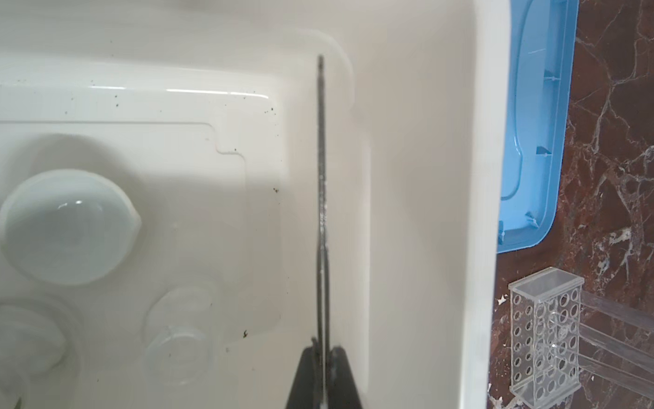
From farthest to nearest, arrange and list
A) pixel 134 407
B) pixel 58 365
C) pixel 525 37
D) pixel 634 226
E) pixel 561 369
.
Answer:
pixel 634 226 → pixel 561 369 → pixel 525 37 → pixel 134 407 → pixel 58 365

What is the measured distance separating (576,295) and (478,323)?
0.359 metres

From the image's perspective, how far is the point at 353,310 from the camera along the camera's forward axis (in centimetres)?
16.5

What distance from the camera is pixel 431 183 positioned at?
0.106 m

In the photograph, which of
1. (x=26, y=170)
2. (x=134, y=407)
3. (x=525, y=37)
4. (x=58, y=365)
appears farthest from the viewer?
(x=525, y=37)

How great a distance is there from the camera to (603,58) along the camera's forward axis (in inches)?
14.42

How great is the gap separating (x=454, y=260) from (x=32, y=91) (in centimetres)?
24.1

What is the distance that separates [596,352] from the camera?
1.504 feet

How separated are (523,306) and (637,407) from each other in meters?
0.371

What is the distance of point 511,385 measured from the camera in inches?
15.62

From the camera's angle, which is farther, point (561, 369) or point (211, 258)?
point (561, 369)

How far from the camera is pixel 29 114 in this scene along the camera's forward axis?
180 millimetres

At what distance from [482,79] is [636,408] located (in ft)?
2.373

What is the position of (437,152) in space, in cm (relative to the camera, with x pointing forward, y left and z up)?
(10.2, -3.6, 1.6)

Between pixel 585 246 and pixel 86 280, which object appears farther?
pixel 585 246

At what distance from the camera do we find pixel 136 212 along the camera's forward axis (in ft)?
0.693

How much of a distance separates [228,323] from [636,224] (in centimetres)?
55.6

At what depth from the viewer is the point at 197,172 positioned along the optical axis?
22.0 centimetres

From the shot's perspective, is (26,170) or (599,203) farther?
(599,203)

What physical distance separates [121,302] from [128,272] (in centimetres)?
2.0

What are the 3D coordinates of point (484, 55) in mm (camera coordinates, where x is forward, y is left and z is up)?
(85, -44, 39)

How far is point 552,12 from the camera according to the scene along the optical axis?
31.4cm

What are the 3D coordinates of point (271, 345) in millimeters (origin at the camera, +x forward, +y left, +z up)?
(265, 46, -108)
